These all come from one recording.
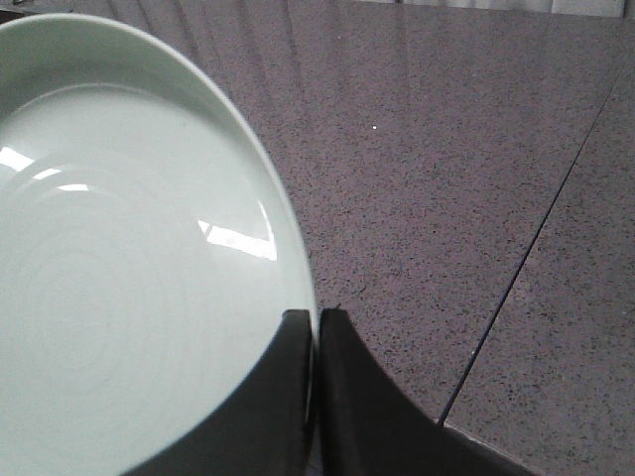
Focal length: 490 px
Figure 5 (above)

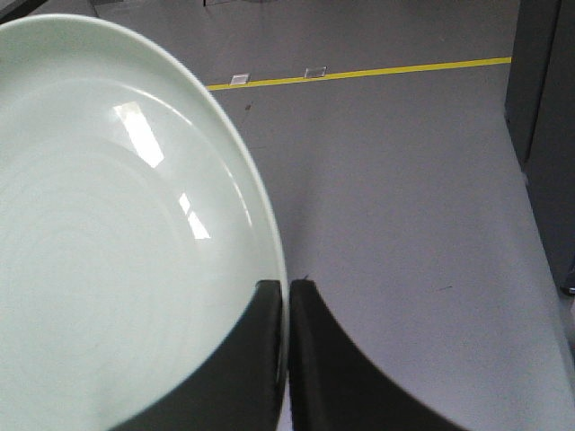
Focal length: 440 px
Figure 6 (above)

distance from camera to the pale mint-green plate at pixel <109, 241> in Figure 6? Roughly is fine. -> Roughly 16 centimetres.
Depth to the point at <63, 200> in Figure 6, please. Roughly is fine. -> 16 centimetres, roughly.
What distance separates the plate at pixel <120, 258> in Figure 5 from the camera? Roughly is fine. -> That's 15 centimetres.
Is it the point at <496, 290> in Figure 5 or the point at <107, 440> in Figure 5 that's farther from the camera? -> The point at <496, 290> in Figure 5 is the more distant one.
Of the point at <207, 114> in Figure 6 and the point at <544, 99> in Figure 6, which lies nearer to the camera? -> Should be the point at <207, 114> in Figure 6.
